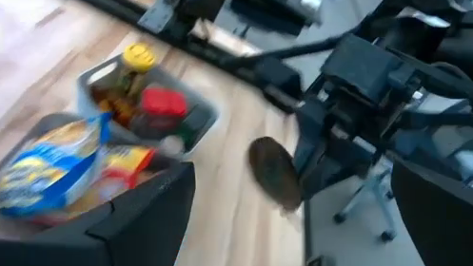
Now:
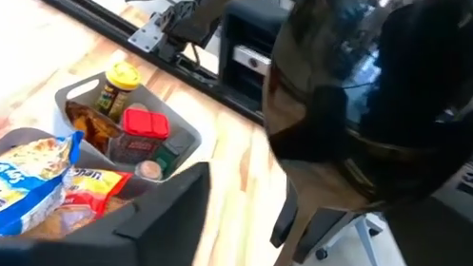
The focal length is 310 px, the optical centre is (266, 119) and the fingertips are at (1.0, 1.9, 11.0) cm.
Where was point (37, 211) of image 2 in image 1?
[78, 186]
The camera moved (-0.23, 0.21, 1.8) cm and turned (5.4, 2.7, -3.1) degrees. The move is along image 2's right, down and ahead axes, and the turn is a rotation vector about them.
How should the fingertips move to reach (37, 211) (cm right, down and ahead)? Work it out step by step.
In image 1: (78, 186)
Lens distortion: small, but there's too little parallax to triangulate reliably
Estimated depth ~ 26.5 cm
Right of the camera ~ -19.9 cm
Down from the camera ~ 8.0 cm
From the fingertips = (right, down, depth) - fingertips = (-19.9, 8.0, 26.5) - (1.0, 1.9, 11.0) = (-20.9, 6.1, 15.5) cm
Would closing now pinch that exact spot? no
